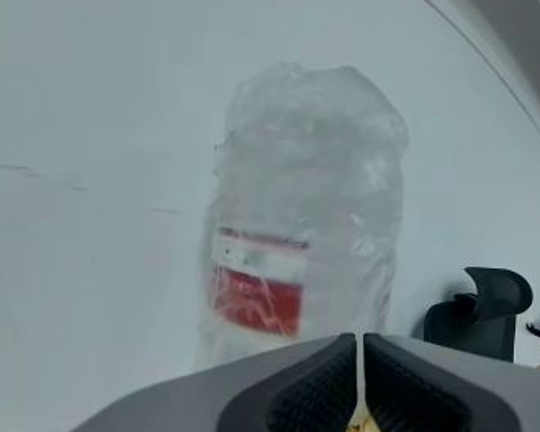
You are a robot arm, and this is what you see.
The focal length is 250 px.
**In terms of distance to the camera, which is greater: the point at x=411, y=347 or the point at x=511, y=41?
Options: the point at x=411, y=347 | the point at x=511, y=41**
the point at x=511, y=41

**I need the actual distance from the point at x=468, y=22 to the point at x=516, y=311, not the on-screen one.
Options: 50 in | 29 in**
50 in

**Where along the depth axis is the point at x=396, y=56, counting from the camera?
Options: 60 in | 22 in | 100 in | 36 in**
22 in

